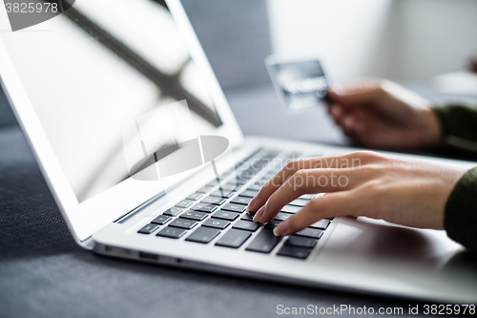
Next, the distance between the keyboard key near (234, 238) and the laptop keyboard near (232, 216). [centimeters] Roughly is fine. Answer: 3 centimeters
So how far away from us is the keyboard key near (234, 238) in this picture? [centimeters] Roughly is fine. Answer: 25 centimeters
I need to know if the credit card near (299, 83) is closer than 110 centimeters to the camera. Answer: yes
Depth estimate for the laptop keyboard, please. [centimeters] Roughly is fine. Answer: 27 centimeters
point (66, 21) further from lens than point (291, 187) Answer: yes
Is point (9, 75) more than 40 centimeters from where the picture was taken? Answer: no
